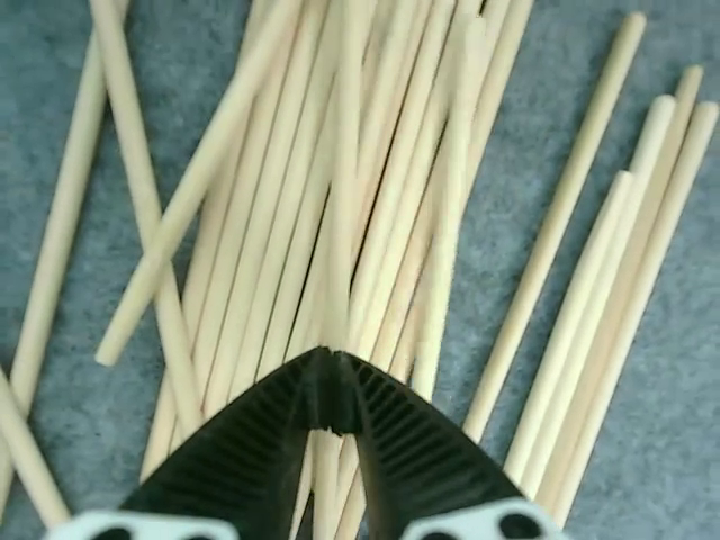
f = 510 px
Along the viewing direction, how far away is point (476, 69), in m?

about 0.132 m

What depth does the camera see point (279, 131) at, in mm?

about 132 mm

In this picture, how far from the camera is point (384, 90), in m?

about 0.130 m

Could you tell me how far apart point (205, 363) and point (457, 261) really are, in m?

about 0.075 m

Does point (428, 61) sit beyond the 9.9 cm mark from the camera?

yep

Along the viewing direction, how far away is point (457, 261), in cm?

about 14.1 cm

